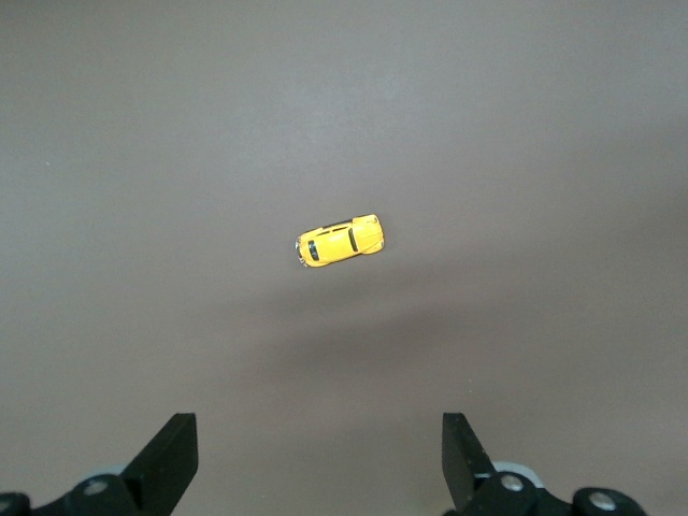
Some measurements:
is the car thinner than 80 mm across
True or false? True
How long is the car in actual size in mm? Leave out the unit. 110
What's the depth of the car in this frame in mm? Leave out the unit. 504
